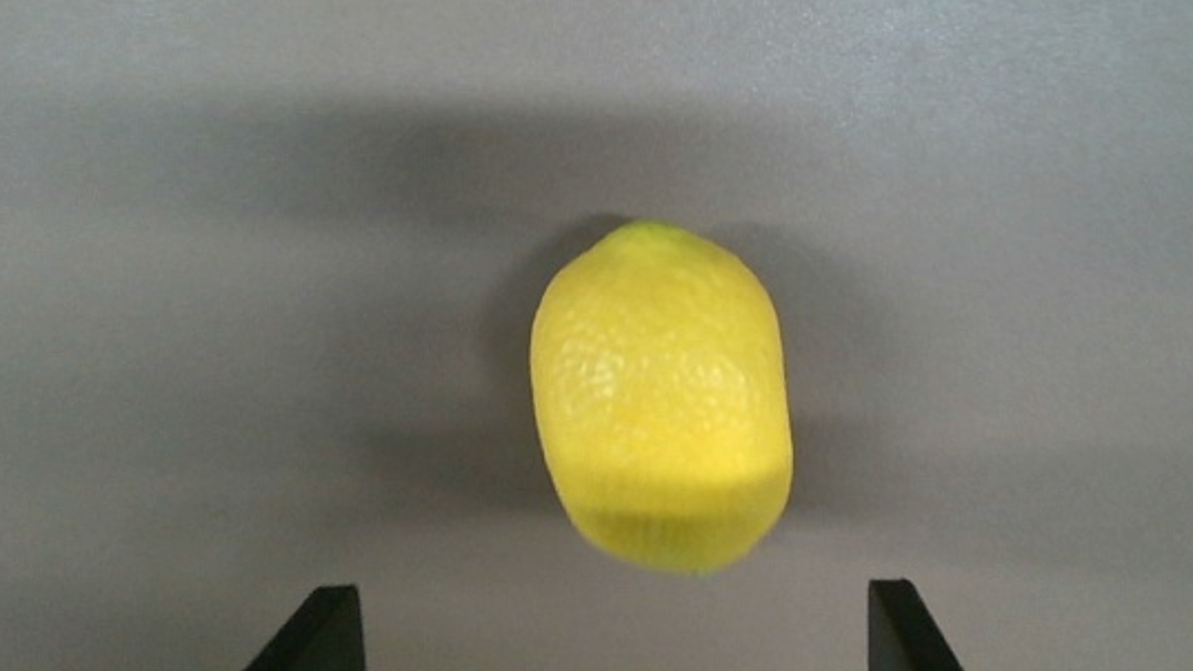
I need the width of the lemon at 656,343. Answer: 5.5cm.
